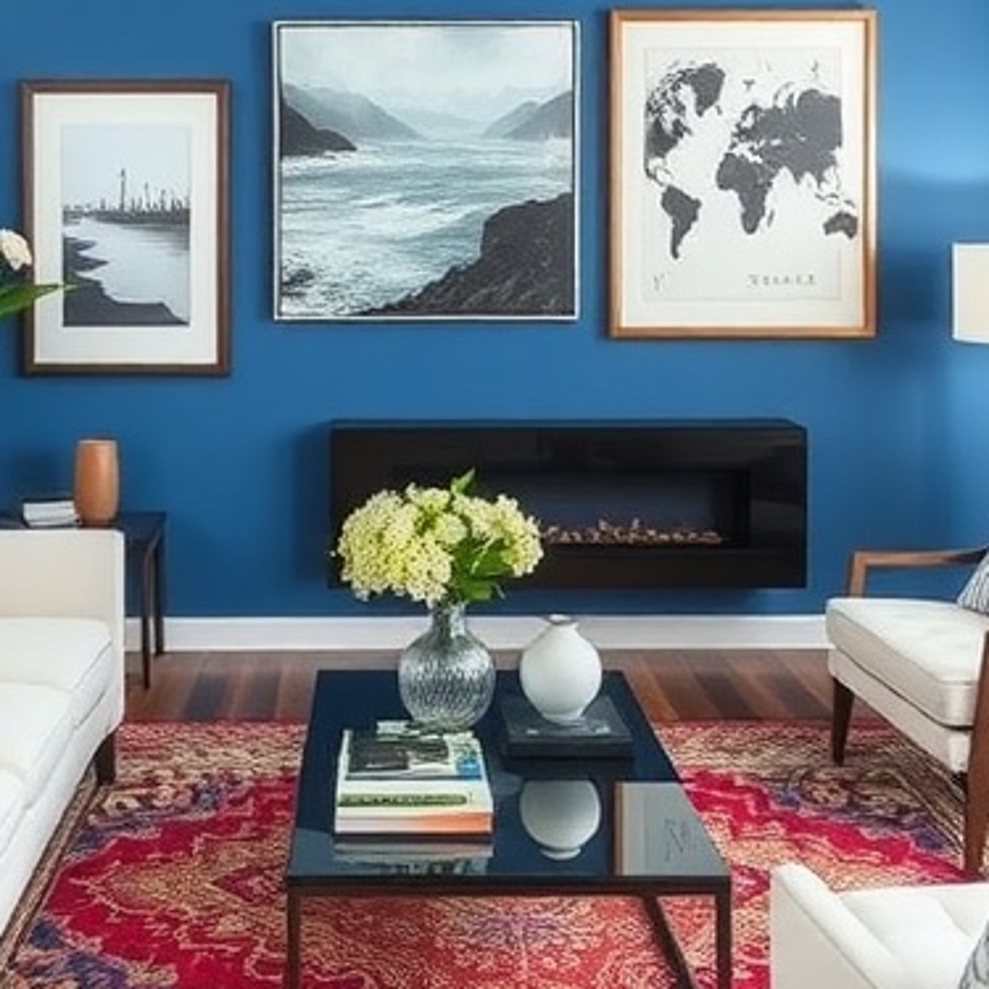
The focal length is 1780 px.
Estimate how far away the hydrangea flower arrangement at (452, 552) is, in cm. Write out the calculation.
Edges: (337, 566), (540, 528)
Actual size ≈ 40.6 cm
Apparent size = √((540 − 337)² + (566 − 528)²) = 207 px
Depth = focal length × actual size ÷ apparent size = 1780 × 40.6 ÷ 207 = 349.1 cm
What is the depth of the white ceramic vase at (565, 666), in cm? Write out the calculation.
Edges: (561, 620), (561, 726)
Actual size ≈ 21.4 cm
Apparent size = 726 − 620 = 106 px
Depth = focal length × actual size ÷ apparent size = 1780 × 21.4 ÷ 106 = 359.4 cm
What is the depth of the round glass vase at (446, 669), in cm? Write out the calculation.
Edges: (448, 605), (448, 732)
Actual size ≈ 25.6 cm
Apparent size = 732 − 605 = 127 px
Depth = focal length × actual size ÷ apparent size = 1780 × 25.6 ÷ 127 = 358.8 cm
